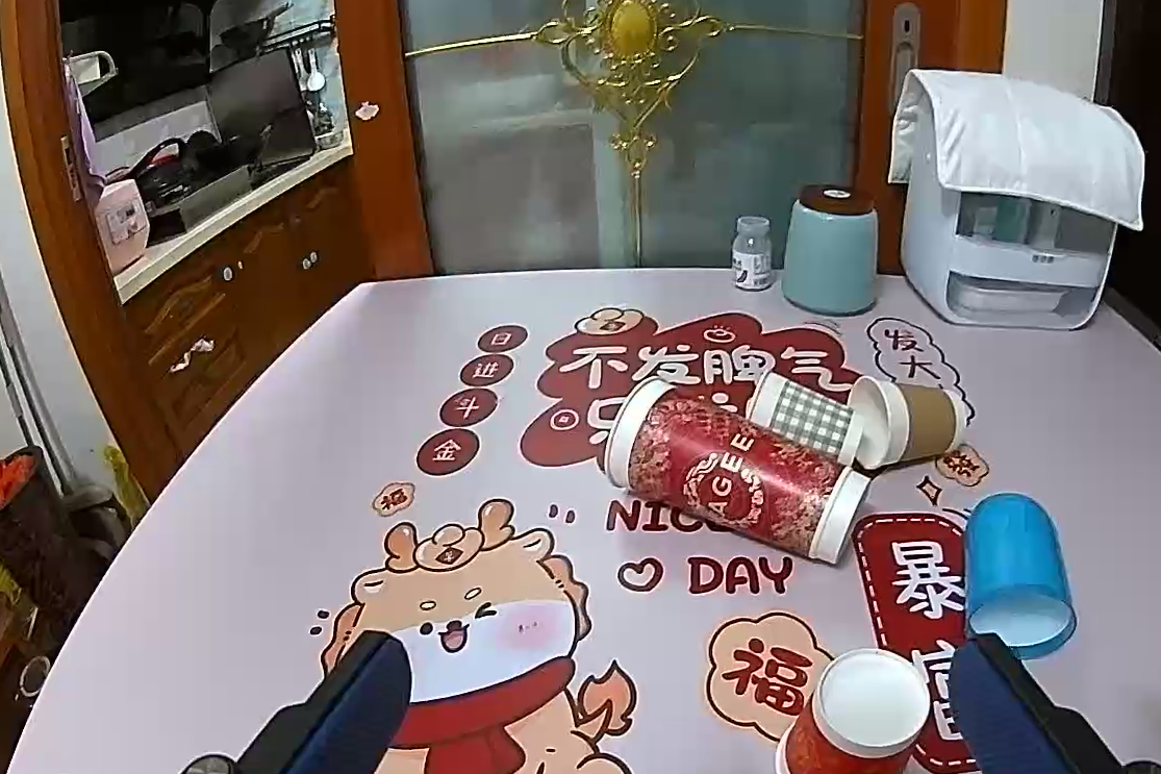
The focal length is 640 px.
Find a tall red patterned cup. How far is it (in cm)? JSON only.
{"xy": [702, 458], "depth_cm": 41.7}
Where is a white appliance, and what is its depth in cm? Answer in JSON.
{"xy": [1026, 176], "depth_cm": 56.6}
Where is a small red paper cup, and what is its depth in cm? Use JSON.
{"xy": [840, 759], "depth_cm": 25.6}
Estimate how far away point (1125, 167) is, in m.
0.561
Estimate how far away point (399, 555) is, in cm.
43.7
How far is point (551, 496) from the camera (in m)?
0.487
